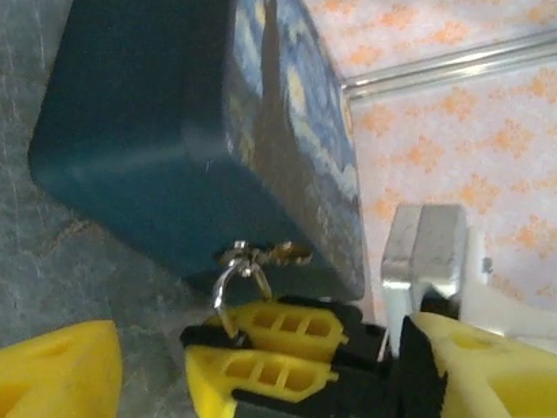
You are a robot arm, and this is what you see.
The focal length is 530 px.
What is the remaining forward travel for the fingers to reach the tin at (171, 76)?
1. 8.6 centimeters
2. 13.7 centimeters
1.
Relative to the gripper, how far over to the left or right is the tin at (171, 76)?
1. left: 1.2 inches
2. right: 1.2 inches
1.
